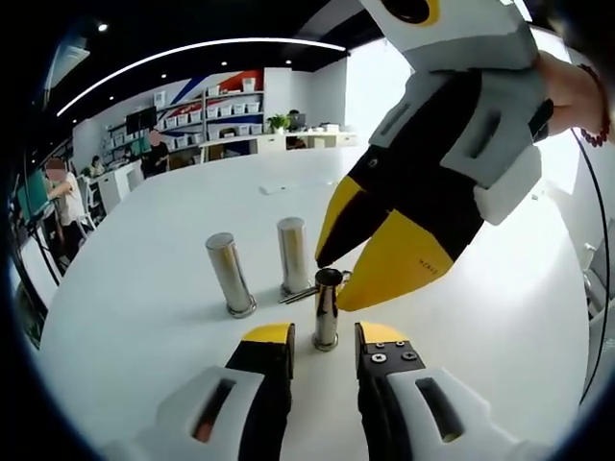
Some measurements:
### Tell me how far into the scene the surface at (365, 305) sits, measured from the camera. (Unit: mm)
77 mm

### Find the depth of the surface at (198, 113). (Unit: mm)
3573 mm

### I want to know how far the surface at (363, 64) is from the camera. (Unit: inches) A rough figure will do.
116 in

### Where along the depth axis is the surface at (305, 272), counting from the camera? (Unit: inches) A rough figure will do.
6 in

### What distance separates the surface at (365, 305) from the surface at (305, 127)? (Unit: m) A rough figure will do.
3.92 m

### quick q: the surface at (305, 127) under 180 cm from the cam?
No

